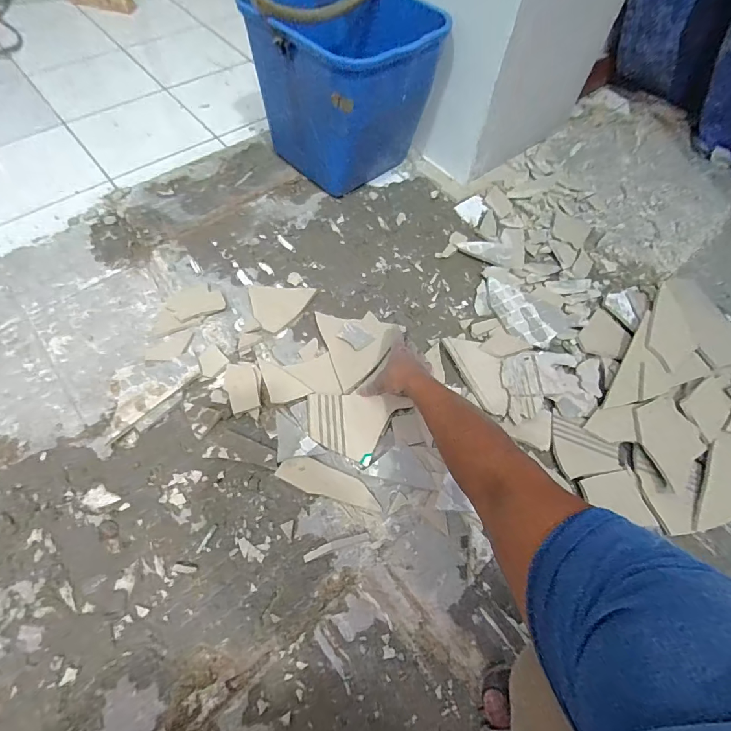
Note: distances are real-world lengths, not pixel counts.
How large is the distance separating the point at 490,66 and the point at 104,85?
1.13m

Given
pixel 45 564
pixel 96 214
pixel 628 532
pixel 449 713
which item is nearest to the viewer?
pixel 628 532

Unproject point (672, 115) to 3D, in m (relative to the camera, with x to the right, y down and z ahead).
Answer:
(0.940, -0.766, 1.211)

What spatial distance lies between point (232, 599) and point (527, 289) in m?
0.80

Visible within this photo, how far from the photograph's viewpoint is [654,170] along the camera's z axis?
109.0 cm

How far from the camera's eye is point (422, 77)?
2.679 ft

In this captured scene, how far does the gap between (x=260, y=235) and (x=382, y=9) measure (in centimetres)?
57.2

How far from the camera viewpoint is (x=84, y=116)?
1.11m

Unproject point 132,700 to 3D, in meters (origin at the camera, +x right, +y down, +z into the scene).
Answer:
(-0.303, 0.436, 0.515)

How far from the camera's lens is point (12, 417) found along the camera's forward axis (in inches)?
27.45

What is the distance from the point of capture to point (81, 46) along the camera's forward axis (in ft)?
4.18

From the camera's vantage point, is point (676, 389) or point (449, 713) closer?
point (449, 713)

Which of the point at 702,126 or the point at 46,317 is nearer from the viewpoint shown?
the point at 46,317

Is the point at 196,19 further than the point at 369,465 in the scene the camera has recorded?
Yes

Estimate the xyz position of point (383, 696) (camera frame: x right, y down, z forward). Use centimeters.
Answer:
(2.5, 44.2, 52.9)

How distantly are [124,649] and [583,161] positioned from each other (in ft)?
4.75

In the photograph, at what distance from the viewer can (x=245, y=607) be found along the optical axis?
0.57 metres

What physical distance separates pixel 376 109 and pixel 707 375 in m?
0.83

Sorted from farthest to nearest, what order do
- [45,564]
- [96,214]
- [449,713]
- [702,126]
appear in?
[702,126] → [96,214] → [45,564] → [449,713]

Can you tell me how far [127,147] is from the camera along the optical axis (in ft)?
3.46

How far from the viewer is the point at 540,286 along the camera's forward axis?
86.9 centimetres

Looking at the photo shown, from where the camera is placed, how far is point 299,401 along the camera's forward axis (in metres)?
0.71

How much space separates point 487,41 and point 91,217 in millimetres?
941
